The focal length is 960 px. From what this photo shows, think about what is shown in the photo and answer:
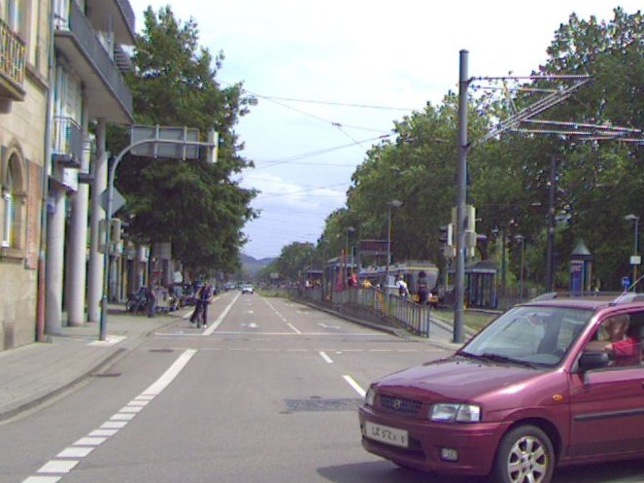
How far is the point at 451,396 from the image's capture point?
298 inches

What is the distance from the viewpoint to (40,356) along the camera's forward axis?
17.7 metres

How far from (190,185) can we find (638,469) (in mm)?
36726

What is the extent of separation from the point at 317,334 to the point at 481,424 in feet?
64.4

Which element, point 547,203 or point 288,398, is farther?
point 547,203

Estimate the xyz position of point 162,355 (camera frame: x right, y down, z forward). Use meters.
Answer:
(-3.25, 2.27, 19.77)

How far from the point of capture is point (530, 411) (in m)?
7.11

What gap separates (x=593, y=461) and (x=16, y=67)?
1349 centimetres

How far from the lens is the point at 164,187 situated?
45.6 metres

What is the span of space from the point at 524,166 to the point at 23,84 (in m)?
56.3

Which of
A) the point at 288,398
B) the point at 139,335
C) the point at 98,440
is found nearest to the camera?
the point at 98,440

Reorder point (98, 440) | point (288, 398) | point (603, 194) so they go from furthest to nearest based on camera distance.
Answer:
point (603, 194), point (288, 398), point (98, 440)

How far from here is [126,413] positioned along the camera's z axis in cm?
1132

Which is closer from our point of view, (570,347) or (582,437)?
(582,437)

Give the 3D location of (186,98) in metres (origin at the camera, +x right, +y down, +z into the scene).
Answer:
(-5.81, -5.94, 42.24)

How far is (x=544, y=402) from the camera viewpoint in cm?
706

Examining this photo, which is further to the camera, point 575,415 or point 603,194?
point 603,194

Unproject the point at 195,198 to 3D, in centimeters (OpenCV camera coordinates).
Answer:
(-559, -182, 4338)

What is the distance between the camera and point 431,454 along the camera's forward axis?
848 centimetres

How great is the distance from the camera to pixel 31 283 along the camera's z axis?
860 inches

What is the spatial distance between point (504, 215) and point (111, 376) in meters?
58.2

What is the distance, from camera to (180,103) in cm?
4239

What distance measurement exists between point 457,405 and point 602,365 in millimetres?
1206
